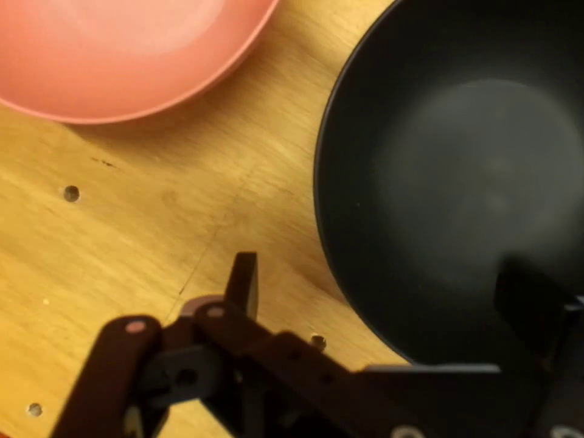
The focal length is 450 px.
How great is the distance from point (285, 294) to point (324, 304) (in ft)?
0.074

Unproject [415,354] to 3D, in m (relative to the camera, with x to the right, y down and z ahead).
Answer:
(0.050, 0.055, 0.180)

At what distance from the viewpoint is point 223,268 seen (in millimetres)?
249

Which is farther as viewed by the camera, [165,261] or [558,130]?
[165,261]

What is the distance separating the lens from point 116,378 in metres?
0.090

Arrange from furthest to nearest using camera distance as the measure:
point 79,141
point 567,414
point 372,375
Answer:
point 79,141 → point 372,375 → point 567,414

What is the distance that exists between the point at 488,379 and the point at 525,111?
17.2cm

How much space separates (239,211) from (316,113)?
2.61 inches

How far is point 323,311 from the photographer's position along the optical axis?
248mm

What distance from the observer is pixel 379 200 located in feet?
0.738

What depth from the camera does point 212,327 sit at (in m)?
0.108

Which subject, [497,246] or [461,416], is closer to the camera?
[461,416]

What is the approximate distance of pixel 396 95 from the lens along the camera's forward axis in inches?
8.27

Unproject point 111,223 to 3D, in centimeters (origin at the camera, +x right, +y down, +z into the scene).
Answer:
(-10.1, 0.3, 25.0)

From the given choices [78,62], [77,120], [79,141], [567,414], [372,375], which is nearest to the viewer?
[567,414]

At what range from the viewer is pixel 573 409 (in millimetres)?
73

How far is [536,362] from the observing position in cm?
19.6

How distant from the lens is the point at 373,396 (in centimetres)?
7.6

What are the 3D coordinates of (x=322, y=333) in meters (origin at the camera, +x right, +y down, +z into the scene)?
(0.017, 0.064, 0.250)

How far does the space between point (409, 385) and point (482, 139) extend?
169 mm

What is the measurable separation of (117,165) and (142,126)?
1.03 inches

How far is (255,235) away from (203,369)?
134mm

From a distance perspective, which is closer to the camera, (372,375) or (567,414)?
(567,414)
